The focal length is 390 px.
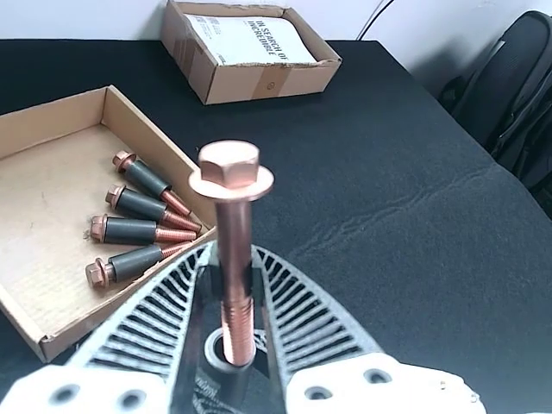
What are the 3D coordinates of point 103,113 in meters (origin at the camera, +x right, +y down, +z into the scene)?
(-0.139, -0.074, 0.331)

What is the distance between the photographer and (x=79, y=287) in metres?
0.251

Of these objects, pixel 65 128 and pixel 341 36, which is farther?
pixel 341 36

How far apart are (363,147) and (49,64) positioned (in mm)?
355

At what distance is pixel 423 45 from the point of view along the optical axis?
73.8 centimetres

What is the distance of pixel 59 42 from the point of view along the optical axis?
388 mm

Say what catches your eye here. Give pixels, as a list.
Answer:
- copper bolt [231, 216]

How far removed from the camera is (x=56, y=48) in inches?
15.00

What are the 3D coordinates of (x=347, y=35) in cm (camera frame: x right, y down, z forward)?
(12.5, -26.4, 62.6)

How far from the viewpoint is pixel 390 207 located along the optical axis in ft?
1.469

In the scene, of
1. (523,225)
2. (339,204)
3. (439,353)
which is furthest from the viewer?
(523,225)

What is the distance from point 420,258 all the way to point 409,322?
0.083m

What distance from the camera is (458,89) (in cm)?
88.2

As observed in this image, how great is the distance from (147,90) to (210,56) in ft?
0.238

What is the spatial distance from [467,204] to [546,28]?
46.8cm

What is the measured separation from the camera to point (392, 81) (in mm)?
653

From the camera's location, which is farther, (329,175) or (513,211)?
(513,211)

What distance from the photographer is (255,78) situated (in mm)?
430
